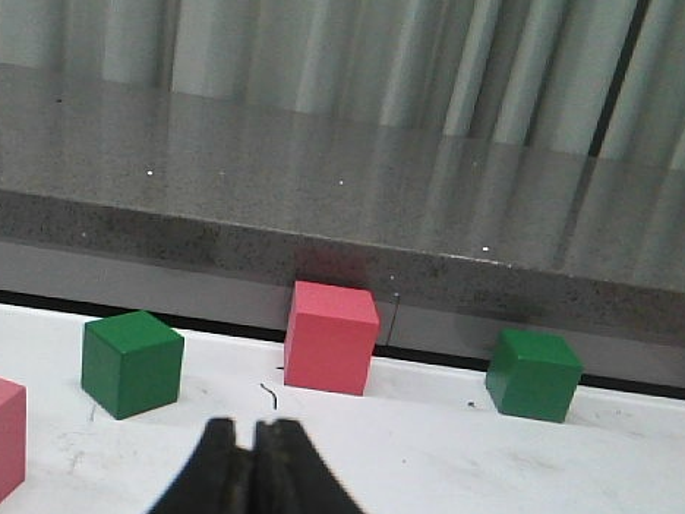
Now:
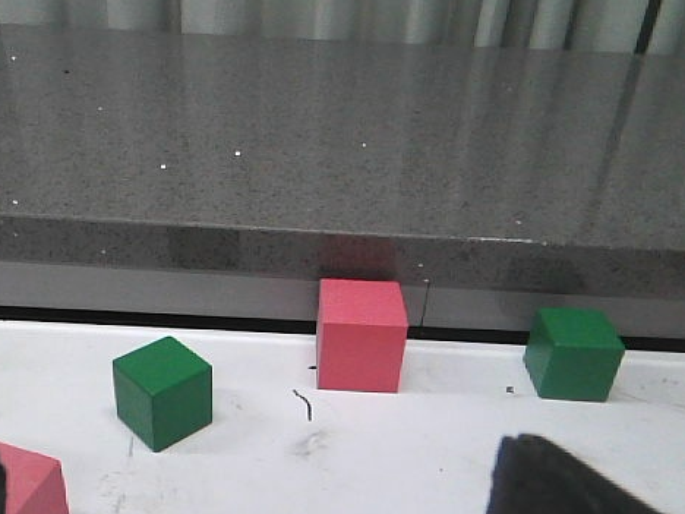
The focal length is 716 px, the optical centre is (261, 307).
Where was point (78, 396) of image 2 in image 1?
[41, 366]
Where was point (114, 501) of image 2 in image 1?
[71, 456]
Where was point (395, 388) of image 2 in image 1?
[361, 391]
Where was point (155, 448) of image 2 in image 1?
[118, 416]
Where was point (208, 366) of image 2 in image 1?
[181, 338]
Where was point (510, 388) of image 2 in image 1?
[471, 403]
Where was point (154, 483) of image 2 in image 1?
[113, 445]
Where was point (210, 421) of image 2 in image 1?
[175, 399]
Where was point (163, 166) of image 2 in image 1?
[149, 172]
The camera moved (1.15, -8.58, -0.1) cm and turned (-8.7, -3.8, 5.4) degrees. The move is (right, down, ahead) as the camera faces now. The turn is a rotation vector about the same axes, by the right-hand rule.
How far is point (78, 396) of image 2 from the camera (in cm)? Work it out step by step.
Same point in image 1: (41, 366)
Lens distortion: small
With the camera's turn undone = (41, 366) rotated by (8.7, 3.8, -5.4) degrees = (94, 275)
Parallax in y = 275 - 396 = -121 px
Pixels from centre = 275 - 307 = -32 px
Depth = (focal length × move down - pixels from centre × move ahead) / parallax = (716 × (-8.58) - (-32) × (-0.1)) / (-121) = (-6143.28 - 3.2) / (-121) = -6146.48 / (-121) = 50.8 cm
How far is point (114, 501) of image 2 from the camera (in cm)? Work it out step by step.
Same point in image 1: (71, 456)
Lens distortion: small
With the camera's turn undone = (71, 456) rotated by (8.7, 3.8, -5.4) degrees = (134, 358)
Parallax in y = 358 - 501 = -143 px
Pixels from centre = 358 - 307 = 51 px
Depth = (focal length × move down - pixels from centre × move ahead) / parallax = (716 × (-8.58) - 51 × (-0.1)) / (-143) = (-6143.28 - (-5.1)) / (-143) = -6138.18 / (-143) = 42.9 cm
